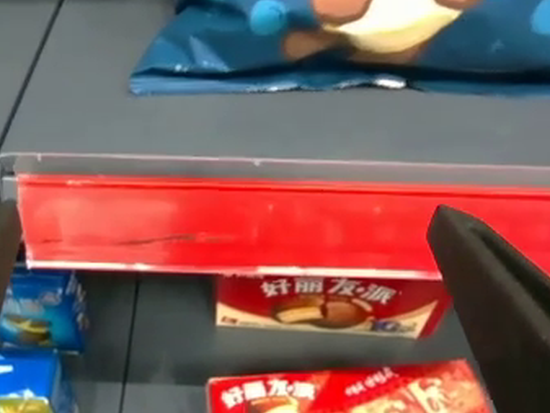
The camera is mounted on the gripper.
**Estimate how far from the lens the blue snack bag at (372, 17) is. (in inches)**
Somewhere near 8.9 inches.

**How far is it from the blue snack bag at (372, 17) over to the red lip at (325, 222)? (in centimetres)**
The distance is about 8.5 centimetres.

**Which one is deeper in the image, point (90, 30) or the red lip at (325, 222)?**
It would be point (90, 30).

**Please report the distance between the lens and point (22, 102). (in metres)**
About 0.231 metres.

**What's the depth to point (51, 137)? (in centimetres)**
Close to 21.7 centimetres.

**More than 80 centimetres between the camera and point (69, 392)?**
No

